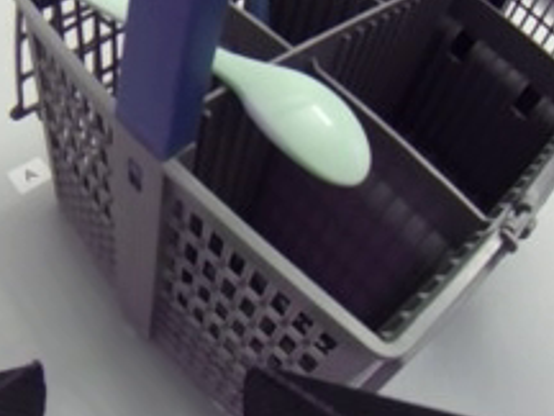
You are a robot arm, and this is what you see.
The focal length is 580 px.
<question>Along the viewing direction, how far away is point x=50, y=355? Report lengths in inches.</question>
<answer>About 8.3 inches.</answer>
<question>Along the viewing direction, how far away is point x=139, y=399? Report lengths in inches.</question>
<answer>About 8.3 inches.</answer>
<question>Along the viewing direction, how far away is point x=1, y=353? Report lengths in inches.</question>
<answer>About 8.1 inches.</answer>
<question>Along the viewing direction, how far away is point x=457, y=78? Report lengths in inches.</question>
<answer>About 9.5 inches.</answer>
